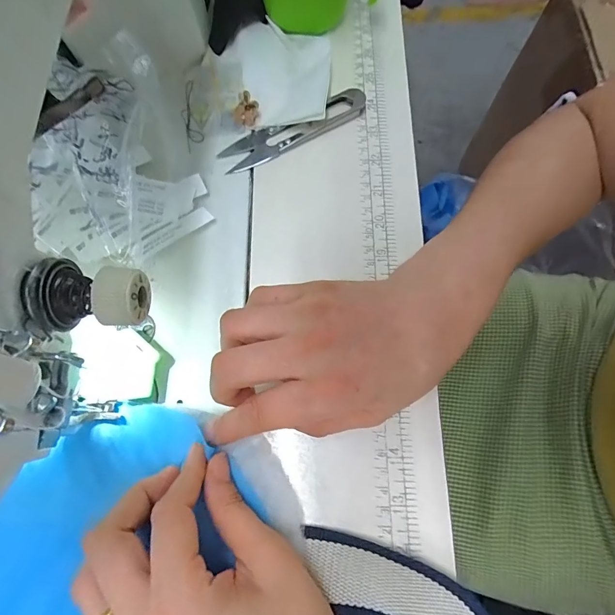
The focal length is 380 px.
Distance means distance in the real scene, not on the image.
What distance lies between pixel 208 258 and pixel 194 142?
0.326 feet

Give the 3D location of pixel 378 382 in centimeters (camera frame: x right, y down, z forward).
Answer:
(3.6, 3.8, 19.1)

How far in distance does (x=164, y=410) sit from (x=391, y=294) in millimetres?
154

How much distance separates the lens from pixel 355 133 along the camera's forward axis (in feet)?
0.96

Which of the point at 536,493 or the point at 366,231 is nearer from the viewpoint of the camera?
the point at 366,231

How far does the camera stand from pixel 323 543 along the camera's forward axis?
0.21 m

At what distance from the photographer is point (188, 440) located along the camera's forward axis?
0.23 metres

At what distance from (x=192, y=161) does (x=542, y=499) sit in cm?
48.9

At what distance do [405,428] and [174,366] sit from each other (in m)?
0.15

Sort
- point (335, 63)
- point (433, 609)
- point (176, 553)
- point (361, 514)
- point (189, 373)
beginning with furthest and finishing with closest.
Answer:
point (335, 63) > point (189, 373) > point (361, 514) > point (433, 609) > point (176, 553)

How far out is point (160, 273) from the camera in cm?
25.7

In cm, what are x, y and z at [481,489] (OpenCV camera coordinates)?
(20.2, 21.2, 43.8)

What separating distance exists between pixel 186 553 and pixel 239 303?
144 mm

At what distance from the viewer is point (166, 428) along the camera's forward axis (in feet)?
0.75

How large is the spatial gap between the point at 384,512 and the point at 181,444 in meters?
0.13

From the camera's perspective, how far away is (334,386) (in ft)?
0.61

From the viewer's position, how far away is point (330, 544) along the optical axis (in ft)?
0.68

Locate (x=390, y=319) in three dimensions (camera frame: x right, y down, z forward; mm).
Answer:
(44, 6, 202)

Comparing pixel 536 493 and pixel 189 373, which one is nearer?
pixel 189 373

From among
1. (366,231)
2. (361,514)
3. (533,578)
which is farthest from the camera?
(533,578)

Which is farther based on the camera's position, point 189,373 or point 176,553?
point 189,373

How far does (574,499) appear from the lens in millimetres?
403

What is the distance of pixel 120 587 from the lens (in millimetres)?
165
